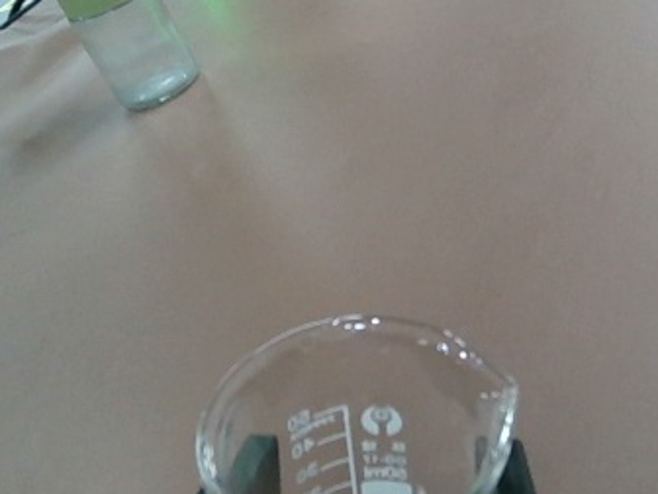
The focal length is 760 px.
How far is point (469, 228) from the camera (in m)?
0.367
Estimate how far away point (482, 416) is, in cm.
19.7
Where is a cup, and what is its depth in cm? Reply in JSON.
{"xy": [355, 440], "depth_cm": 19.4}
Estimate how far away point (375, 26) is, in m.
0.602
